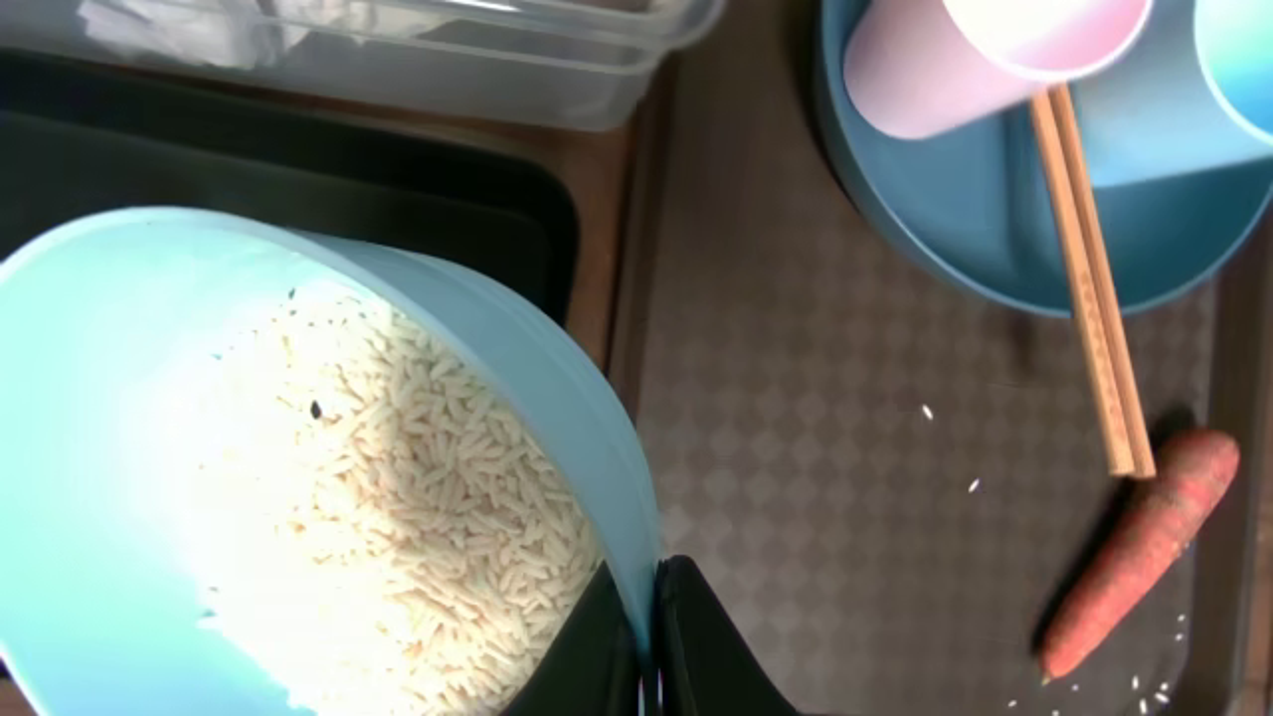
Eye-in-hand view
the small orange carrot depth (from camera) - 27.1 cm
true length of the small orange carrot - 12.6 cm
